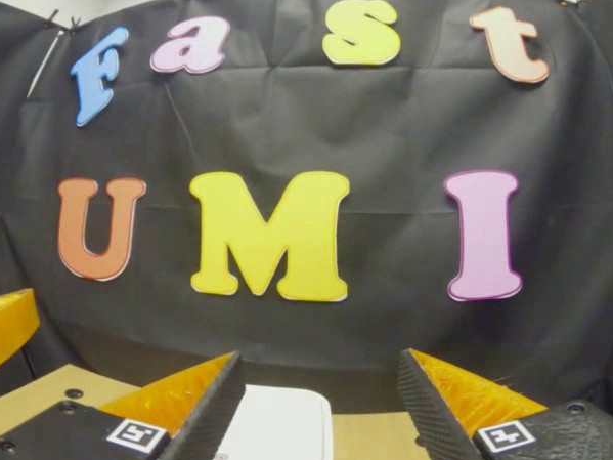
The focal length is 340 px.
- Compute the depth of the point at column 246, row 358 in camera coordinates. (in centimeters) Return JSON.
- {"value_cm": 67.5}
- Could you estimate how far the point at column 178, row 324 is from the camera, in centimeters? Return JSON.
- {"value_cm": 69.5}
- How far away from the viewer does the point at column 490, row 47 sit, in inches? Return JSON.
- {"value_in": 23.2}
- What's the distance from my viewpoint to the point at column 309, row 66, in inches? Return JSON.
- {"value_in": 27.8}
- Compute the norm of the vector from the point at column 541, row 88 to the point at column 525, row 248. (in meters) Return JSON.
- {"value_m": 0.440}
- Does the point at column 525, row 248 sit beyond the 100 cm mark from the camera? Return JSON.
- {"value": false}
